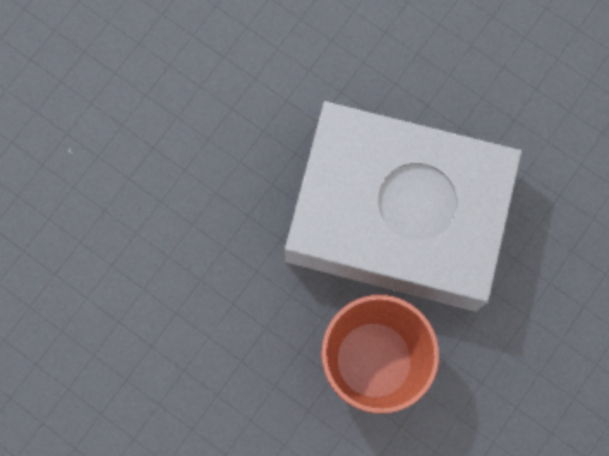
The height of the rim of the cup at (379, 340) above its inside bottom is 3.4 cm.
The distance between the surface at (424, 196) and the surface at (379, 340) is 6.7 cm.
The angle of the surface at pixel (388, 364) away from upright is 90°.
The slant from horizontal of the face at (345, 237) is 0°.
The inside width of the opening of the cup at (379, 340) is 4.4 cm.
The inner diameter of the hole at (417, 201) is 3.4 cm.
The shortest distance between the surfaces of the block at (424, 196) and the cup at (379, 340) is 0.9 cm.
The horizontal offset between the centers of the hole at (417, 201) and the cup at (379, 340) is 6.7 cm.
